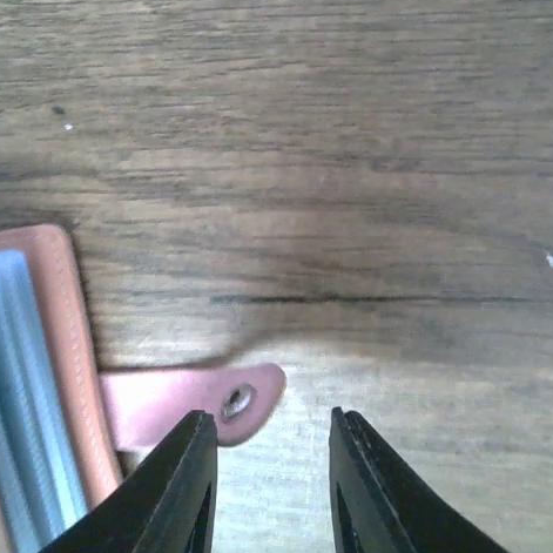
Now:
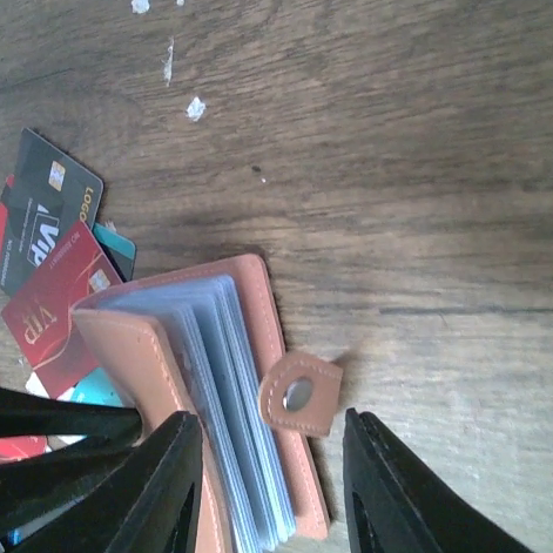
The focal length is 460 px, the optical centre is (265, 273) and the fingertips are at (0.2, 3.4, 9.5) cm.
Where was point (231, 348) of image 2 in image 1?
[20, 349]
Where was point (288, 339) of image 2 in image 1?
[95, 335]
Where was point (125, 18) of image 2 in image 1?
out of view
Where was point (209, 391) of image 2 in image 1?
out of view
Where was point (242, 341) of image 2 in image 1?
[35, 339]
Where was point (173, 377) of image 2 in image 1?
out of view
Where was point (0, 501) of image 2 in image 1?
out of view
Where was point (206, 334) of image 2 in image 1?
out of view
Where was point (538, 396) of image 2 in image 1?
[372, 389]
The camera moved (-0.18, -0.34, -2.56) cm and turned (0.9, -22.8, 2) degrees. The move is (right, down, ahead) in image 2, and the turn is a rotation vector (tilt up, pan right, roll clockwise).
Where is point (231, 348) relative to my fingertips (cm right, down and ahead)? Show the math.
Same point in image 1: (20, 349)
Lens distortion: too large to triangulate
Estimated depth ≈ 15.1 cm
Right of the camera = (x - centre x) × depth / focal length = (231 - 265) × 15.1 / 460 = -1.1 cm
Down from the camera = (y - centre y) × depth / focal length = (348 - 273) × 15.1 / 460 = 2.5 cm
From the fingertips = (right, down, depth) - fingertips = (-1.1, 2.5, 15.1) - (0.2, 3.4, 9.5) = (-1.3, -0.9, 5.6) cm
Is that point where the fingertips would close? no
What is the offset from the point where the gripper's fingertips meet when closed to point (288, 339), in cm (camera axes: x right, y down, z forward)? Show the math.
Same point in image 1: (95, 335)
Lens distortion: small
With the camera's turn undone = (95, 335) rotated by (-0.9, 22.8, -2) degrees = (287, 341)
Shift in y = 341 - 339 = 2 px, too small to triangulate
Estimated depth ≈ 15.8 cm
Right of the camera = (x - centre x) × depth / focal length = (288 - 265) × 15.8 / 460 = 0.8 cm
Down from the camera = (y - centre y) × depth / focal length = (339 - 273) × 15.8 / 460 = 2.3 cm
From the fingertips = (right, down, depth) - fingertips = (0.8, 2.3, 15.8) - (0.2, 3.4, 9.5) = (0.6, -1.1, 6.3) cm
Is that point where the fingertips would close? no
